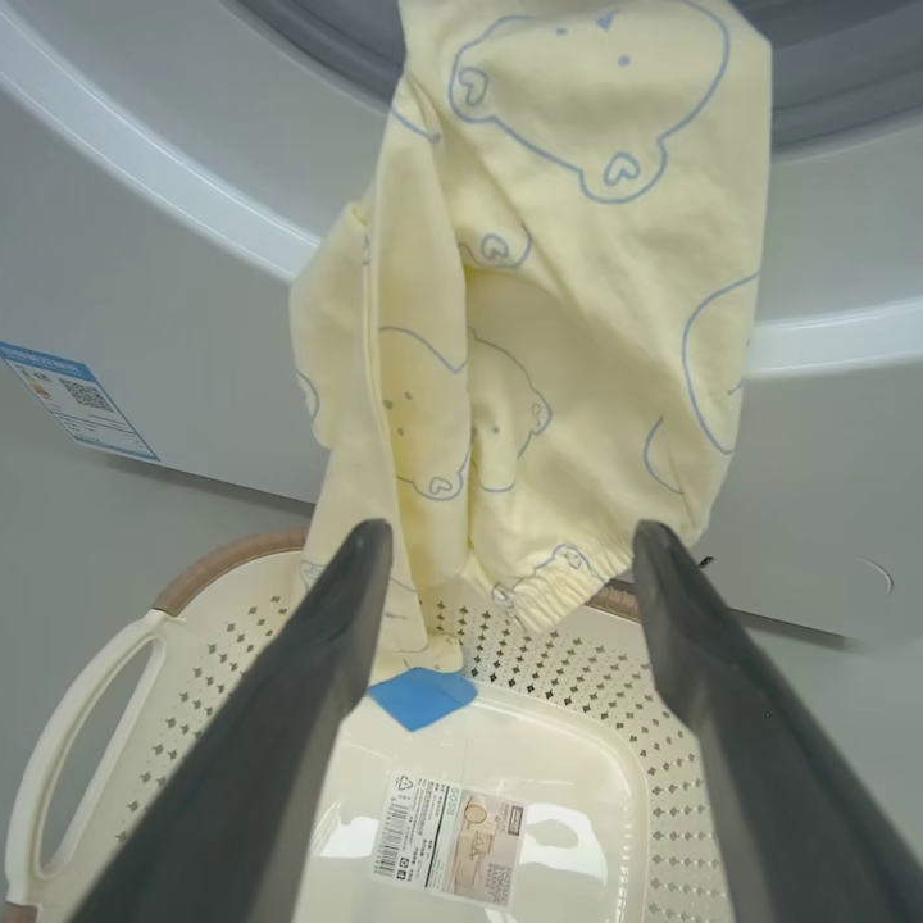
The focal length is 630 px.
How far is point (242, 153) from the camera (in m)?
0.224
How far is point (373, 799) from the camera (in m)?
0.363
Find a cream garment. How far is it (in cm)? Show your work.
Location: (523, 290)
Edge pixels: (294, 339), (746, 339)
Span in the image = 746 − 294 = 452 px
Real span ≈ 15.5 cm
Distance = focal length × real span ÷ span in the image = 630 × 15.5 ÷ 452 = 21.6 cm
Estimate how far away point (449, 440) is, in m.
0.245
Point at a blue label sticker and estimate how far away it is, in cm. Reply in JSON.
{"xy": [62, 382], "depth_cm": 35.8}
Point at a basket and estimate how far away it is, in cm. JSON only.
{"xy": [569, 745], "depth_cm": 38.9}
